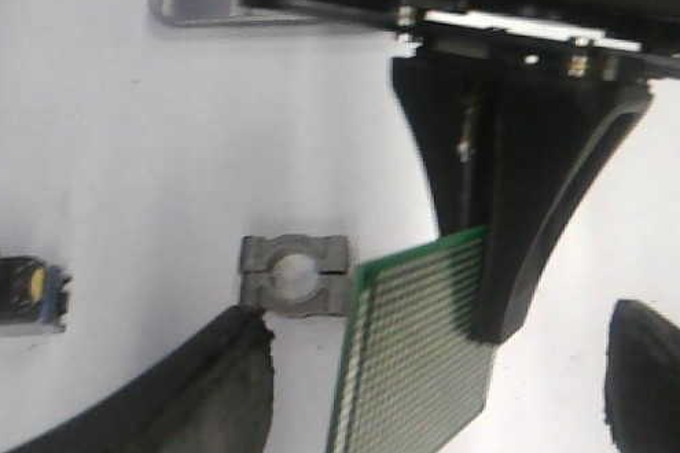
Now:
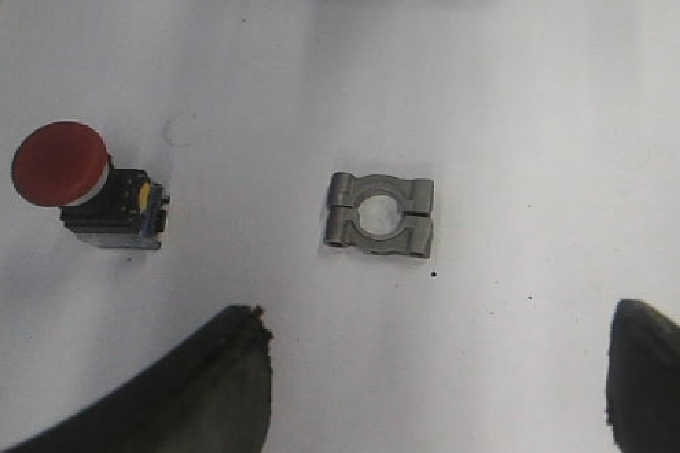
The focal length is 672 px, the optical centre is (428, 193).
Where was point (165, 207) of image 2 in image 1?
[67, 288]
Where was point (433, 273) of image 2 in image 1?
hidden
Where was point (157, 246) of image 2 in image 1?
[61, 329]
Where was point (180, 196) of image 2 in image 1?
[83, 272]
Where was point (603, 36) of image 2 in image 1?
hidden
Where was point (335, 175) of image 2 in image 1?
[244, 239]
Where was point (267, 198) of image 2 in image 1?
[174, 269]
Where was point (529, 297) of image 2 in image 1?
hidden
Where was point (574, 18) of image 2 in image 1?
hidden
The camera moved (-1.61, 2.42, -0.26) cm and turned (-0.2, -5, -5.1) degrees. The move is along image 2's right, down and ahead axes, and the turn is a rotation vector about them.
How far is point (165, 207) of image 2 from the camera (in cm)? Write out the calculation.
Same point in image 1: (67, 288)
Lens distortion: small
Without the rotation = (67, 288) rotated by (0.2, 5, 5.1) degrees = (133, 253)
Shift in y = 253 − 207 = 46 px
Pixels from centre = 253 − 193 = 60 px
Depth = (focal length × move down − pixels from centre × move ahead) ÷ shift = (672 × 2.42 − 60 × (-0.26)) ÷ 46 = (1626.24 − (-15.6)) ÷ 46 = 1641.84 ÷ 46 = 35.7 cm
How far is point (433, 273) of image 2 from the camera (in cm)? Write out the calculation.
Same point in image 1: hidden, so can't triangulate
Depth ≈ 33.6 cm
